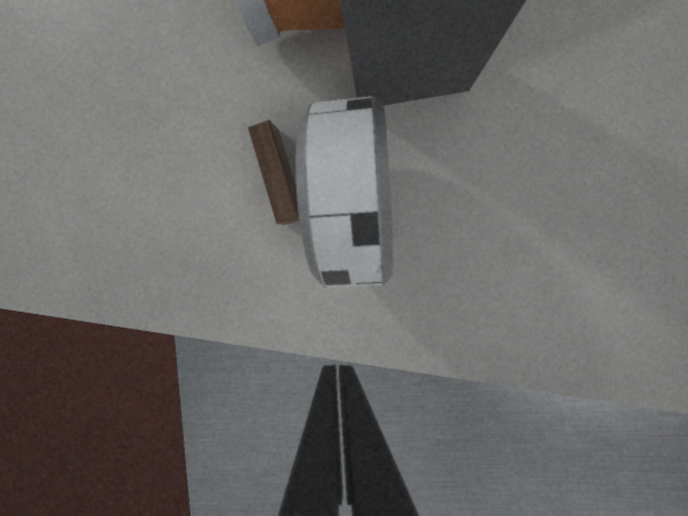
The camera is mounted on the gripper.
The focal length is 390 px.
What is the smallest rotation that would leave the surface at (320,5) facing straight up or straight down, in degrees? 59 degrees
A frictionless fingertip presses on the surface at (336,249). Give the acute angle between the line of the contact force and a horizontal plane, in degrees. 56 degrees
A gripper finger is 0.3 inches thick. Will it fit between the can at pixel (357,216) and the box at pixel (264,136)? yes
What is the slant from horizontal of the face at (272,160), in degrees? 0 degrees
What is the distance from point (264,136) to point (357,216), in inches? 3.7 inches
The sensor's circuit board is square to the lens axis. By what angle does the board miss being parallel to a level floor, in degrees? 6 degrees
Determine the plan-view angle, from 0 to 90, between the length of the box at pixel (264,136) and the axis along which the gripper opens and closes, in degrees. 73 degrees
